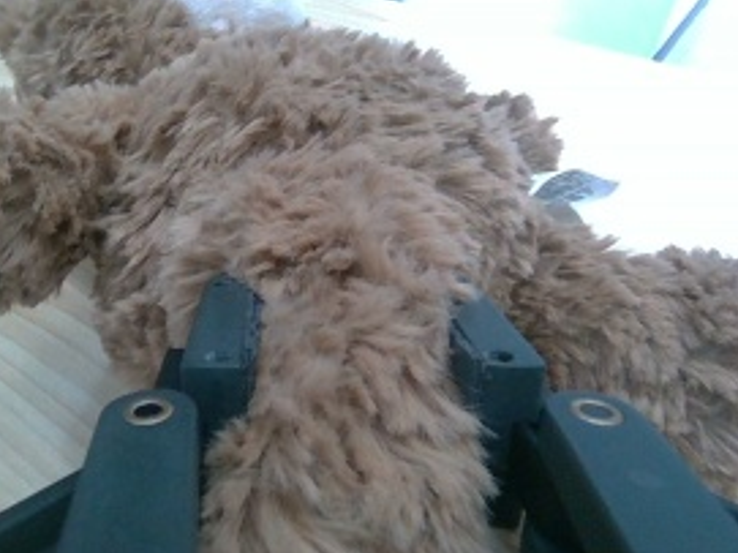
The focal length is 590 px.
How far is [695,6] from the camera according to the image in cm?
198.0

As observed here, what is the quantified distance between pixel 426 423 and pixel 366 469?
0.010 metres

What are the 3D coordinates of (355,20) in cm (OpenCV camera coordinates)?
(-1.1, -19.5, 45.4)

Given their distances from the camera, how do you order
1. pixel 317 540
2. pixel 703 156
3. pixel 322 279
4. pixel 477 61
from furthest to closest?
1. pixel 477 61
2. pixel 703 156
3. pixel 322 279
4. pixel 317 540

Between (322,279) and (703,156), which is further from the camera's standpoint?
(703,156)

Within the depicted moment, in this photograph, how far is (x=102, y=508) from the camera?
0.053m

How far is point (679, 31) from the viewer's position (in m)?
1.908

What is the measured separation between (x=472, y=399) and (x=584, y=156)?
283mm

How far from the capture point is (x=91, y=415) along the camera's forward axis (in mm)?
199

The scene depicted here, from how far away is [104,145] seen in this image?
0.472 ft

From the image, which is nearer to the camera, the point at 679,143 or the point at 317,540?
the point at 317,540

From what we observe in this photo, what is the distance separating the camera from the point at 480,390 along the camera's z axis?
0.079 m

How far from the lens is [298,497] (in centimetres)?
6.9

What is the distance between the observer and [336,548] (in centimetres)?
6.7

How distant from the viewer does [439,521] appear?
7.2cm

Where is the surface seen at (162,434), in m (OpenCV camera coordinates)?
(-0.023, 0.018, 0.064)

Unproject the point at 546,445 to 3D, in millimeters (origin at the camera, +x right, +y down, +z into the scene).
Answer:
(21, 20, 75)

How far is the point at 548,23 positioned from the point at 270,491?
1929 millimetres

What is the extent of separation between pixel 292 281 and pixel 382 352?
0.019 meters

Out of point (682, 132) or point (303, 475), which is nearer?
point (303, 475)

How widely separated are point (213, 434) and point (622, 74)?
1.328 feet

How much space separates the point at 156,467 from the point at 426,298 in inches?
1.75

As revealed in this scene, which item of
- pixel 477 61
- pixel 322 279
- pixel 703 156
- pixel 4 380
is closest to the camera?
pixel 322 279
